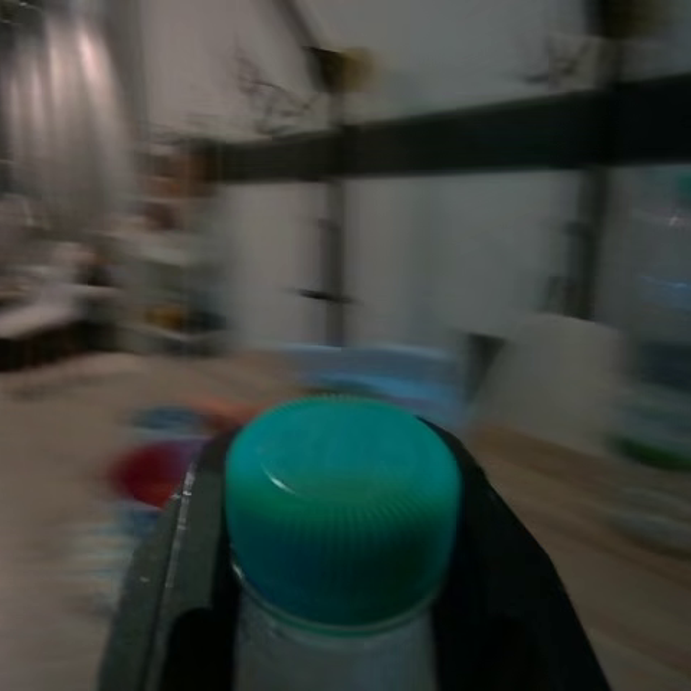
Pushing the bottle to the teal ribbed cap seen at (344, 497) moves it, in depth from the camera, closer
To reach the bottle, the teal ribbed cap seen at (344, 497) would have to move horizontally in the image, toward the right.
